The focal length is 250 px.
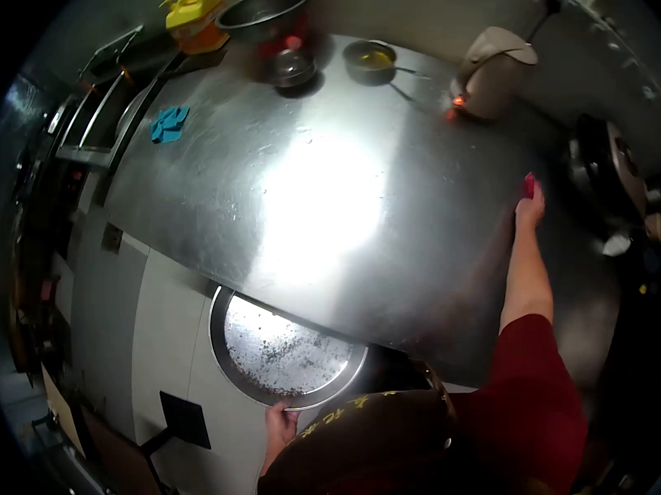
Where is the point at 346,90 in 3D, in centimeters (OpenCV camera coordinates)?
(3.2, -40.5, 56.2)

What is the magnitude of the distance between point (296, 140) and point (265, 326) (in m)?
0.460

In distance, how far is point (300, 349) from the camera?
59.9 cm

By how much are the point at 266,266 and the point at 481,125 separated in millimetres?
660

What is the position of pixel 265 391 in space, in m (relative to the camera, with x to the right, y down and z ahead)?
(-0.171, 0.355, 0.544)

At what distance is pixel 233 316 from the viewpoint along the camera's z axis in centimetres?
60.6

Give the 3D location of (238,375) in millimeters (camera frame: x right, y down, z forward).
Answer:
(-240, 318, 550)

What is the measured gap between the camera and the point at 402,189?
0.506 meters

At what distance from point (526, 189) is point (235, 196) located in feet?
2.260

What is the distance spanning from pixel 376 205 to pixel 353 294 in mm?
183

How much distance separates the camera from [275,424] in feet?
1.471

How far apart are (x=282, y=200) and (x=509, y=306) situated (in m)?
0.481

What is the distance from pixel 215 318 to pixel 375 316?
38.3 cm

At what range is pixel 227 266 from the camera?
1.723 ft

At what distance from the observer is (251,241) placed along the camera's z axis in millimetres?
526

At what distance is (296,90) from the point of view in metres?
0.568

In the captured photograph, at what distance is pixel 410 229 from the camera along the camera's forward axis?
0.498 meters

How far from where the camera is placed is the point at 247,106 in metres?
0.576

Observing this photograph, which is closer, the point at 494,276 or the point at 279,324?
the point at 494,276
